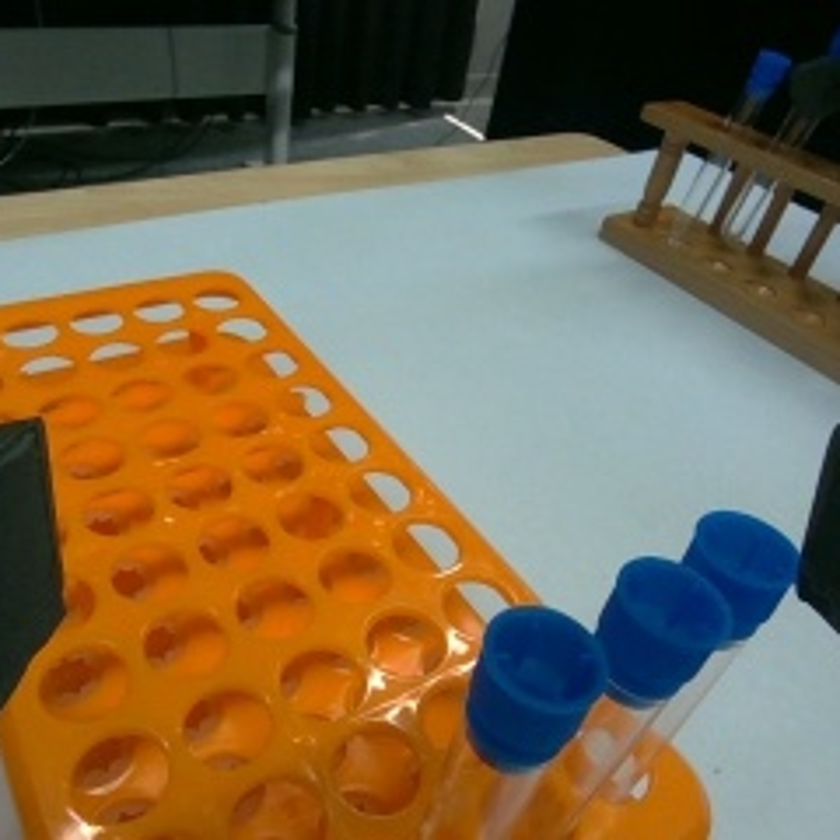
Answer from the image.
Input: A list of the two items meant to run from right to left was accidentally written left to right. Which item heads that mistaken list, the blue cap at pixel (540, 677) or the blue-capped test tube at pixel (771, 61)?
Output: the blue cap
Input: Considering only the blue-capped test tube and the blue cap at pixel (540, 677), is the blue-capped test tube in the background or the foreground?
Output: the background
Input: If we keep only the pixel columns to the left of the blue cap at pixel (540, 677)'s center, is the blue-capped test tube's center kept?
Output: no
Input: If this image were a map with north pointing up, which of the blue cap at pixel (540, 677) or the blue-capped test tube would lie further north?
Output: the blue-capped test tube
Input: Suppose a cable pulls the blue-capped test tube and the blue cap at pixel (540, 677) toward the lens at the same speed. Does the blue cap at pixel (540, 677) arrive first?
Output: yes
